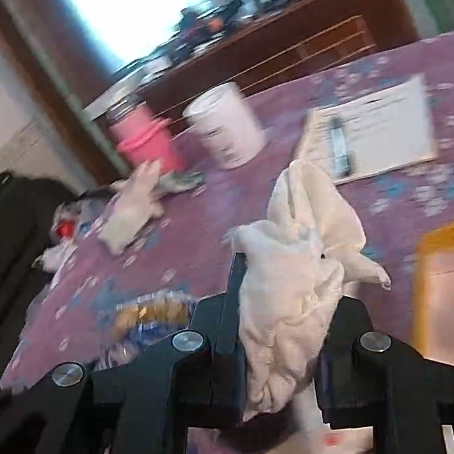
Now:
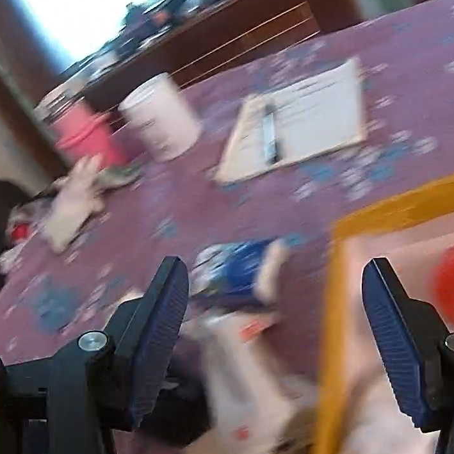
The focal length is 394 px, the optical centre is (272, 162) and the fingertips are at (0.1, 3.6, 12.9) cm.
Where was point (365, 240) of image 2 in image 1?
[447, 255]
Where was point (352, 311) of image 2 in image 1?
[435, 323]
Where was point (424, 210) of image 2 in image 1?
out of view
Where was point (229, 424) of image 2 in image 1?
[316, 429]
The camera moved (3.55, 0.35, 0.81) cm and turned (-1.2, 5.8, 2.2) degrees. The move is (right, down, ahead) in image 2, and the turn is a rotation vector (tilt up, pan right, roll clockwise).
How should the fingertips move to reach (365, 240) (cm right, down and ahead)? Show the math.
Match in image 1: (447, 255)
Lens distortion: too large to triangulate
Depth by eye: about 25.8 cm
Right of the camera: about 6.3 cm
Down from the camera: about 5.3 cm
Offset = (right, down, depth) - fingertips = (6.3, 5.3, 25.8) - (0.1, 3.6, 12.9) = (6.2, 1.7, 12.9) cm
Is that point where the fingertips would close? no
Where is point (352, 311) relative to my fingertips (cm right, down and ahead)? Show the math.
Match in image 1: (435, 323)
Lens distortion: too large to triangulate
Depth by eye: about 22.5 cm
Right of the camera: about 4.9 cm
Down from the camera: about 9.1 cm
Offset = (right, down, depth) - fingertips = (4.9, 9.1, 22.5) - (0.1, 3.6, 12.9) = (4.8, 5.5, 9.6) cm
Is that point where the fingertips would close? no
